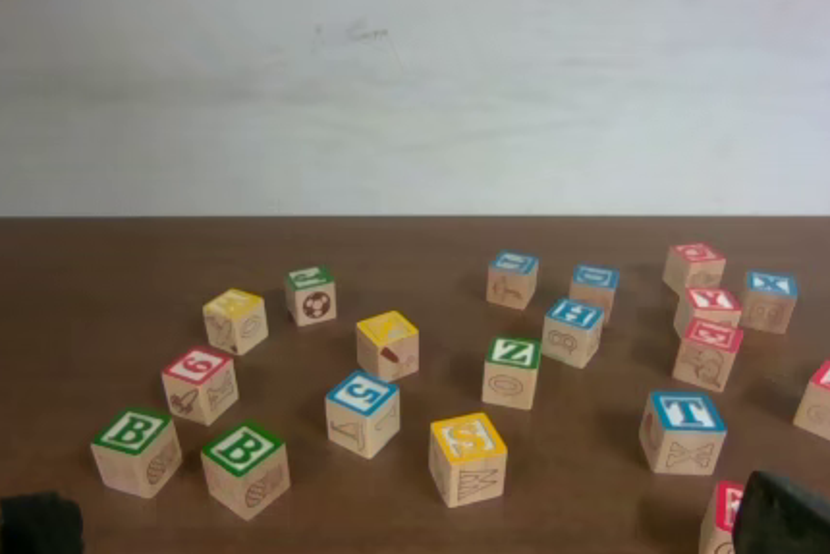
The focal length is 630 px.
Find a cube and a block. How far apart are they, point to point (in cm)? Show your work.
Cube: at (244, 456), depth ≈ 30.2 cm
Block: at (468, 456), depth ≈ 30.0 cm
Difference across the image ≈ 10.7 cm
Depth difference = 30.2 - 30.0 = 0.2 cm
Total distance = sqrt(difference across the image^2 + depth difference^2) = sqrt(10.7^2 + 0.2^2) = 10.7 cm
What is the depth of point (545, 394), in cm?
38.6
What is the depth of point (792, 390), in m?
0.383
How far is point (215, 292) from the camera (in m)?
0.502
